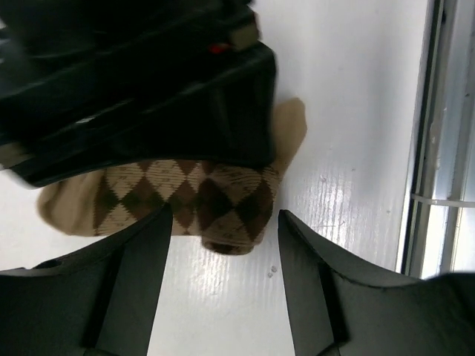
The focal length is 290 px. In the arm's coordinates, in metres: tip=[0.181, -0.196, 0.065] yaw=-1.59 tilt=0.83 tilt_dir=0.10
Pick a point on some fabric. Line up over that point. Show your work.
Fabric: pixel (221, 203)
Where the gripper would land: (228, 210)
Offset right in the picture ≈ -0.004 m
Offset up in the picture ≈ 0.004 m
Picture right, in the arm's axes = (cos(yaw), sin(yaw)) = (cos(-1.59), sin(-1.59)) = (-0.019, -1.000)
Picture up, in the arm's axes = (-sin(yaw), cos(yaw)) = (1.000, -0.019)
Move = offset right · picture right + offset up · picture up = -0.004 · (-0.019, -1.000) + 0.004 · (1.000, -0.019) = (0.004, 0.004) m
Goal = tip + move = (0.181, -0.196) + (0.004, 0.004) = (0.185, -0.192) m
Length of the move = √(0.004² + 0.004²) = 0.006 m
Lined up before moving (within 0.02 m)? 0.006 < 0.02, so yes
